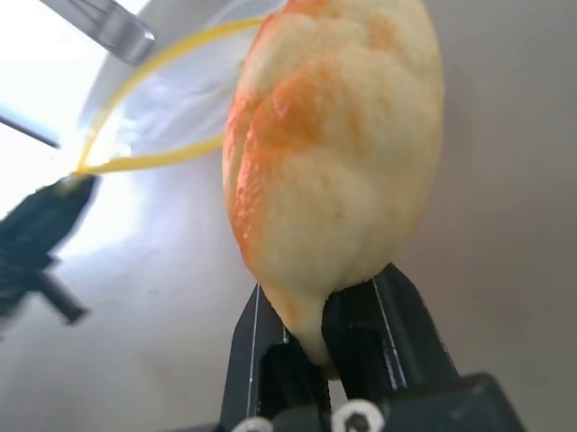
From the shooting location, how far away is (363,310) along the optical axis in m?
0.061

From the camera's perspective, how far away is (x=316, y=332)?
0.062 meters

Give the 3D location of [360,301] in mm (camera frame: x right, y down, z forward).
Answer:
(13, 15, 62)

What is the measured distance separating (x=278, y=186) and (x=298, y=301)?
0.065 ft

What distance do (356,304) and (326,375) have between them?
0.017 m

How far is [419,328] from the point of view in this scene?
0.194 ft

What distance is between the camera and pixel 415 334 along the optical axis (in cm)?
5.8

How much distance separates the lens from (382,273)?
0.067m

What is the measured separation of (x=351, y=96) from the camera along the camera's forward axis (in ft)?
0.177

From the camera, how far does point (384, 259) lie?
0.063 m

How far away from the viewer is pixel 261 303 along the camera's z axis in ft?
0.236

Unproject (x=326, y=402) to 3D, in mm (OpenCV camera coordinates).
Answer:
(8, 36, 68)

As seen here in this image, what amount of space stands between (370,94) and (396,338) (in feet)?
0.127

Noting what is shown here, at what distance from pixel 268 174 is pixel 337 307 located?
26 mm

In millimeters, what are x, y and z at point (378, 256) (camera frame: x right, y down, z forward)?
(16, 7, 61)

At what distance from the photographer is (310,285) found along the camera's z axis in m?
0.058

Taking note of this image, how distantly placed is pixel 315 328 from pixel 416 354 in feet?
0.055
